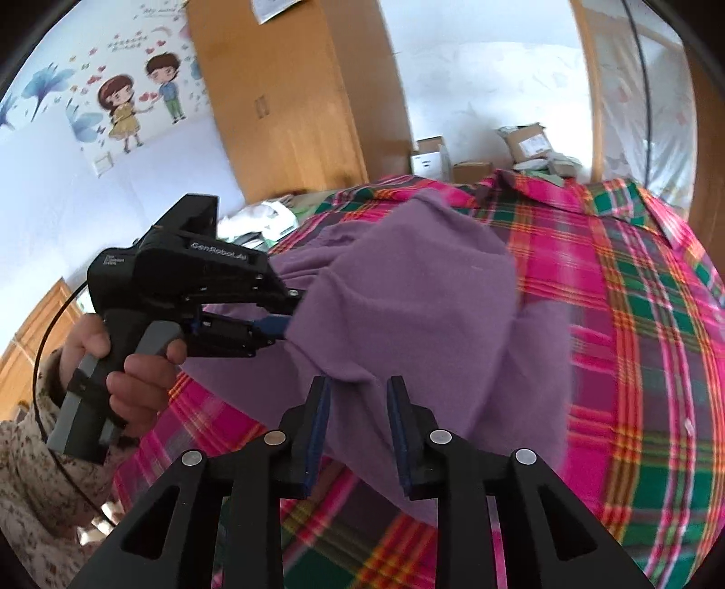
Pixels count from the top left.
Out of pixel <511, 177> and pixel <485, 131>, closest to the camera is pixel <511, 177>.
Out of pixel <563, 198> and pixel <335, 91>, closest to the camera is pixel <563, 198>.
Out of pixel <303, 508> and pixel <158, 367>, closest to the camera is pixel <158, 367>.
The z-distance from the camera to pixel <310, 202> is 1.020 meters.
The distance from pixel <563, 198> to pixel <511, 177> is 0.097 meters.
